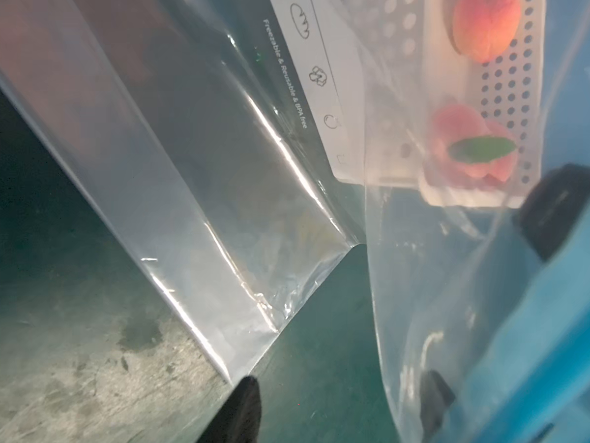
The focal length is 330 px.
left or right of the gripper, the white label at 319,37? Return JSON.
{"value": "left"}
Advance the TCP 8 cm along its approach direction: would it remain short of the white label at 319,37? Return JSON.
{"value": true}
